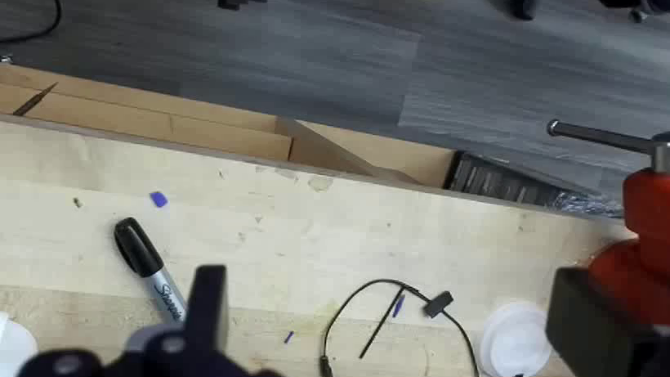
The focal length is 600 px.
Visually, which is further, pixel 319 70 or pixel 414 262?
pixel 319 70

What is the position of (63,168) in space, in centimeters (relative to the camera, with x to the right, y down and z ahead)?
(-21.9, -1.6, 46.8)

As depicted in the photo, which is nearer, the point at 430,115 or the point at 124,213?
the point at 124,213

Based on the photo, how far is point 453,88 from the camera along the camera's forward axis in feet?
5.251

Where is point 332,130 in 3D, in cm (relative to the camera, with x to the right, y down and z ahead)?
(-0.9, -13.4, 141.0)

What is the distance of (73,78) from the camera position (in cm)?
122.4

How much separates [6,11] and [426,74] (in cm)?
98.7

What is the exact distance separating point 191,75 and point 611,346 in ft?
4.422

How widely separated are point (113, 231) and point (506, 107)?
1.350 meters

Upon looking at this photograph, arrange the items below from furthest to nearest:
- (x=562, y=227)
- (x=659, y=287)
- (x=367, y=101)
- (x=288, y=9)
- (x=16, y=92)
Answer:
1. (x=367, y=101)
2. (x=288, y=9)
3. (x=16, y=92)
4. (x=562, y=227)
5. (x=659, y=287)

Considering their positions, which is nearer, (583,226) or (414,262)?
(414,262)

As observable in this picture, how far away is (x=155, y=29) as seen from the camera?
1342 millimetres

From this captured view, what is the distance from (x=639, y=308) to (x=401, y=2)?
107.6cm

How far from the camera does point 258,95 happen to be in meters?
1.450

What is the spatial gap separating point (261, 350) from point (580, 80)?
1.420 m

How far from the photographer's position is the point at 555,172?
1.745 meters

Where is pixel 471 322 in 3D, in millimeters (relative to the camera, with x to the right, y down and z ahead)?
(140, 140, 633)

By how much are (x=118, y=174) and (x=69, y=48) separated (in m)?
0.953

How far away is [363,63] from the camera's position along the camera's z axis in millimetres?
1513

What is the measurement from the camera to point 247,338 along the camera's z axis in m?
0.557

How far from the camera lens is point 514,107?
1663 millimetres

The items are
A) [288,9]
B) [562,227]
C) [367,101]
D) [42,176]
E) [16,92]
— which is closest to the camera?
[42,176]

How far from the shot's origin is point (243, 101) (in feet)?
4.734
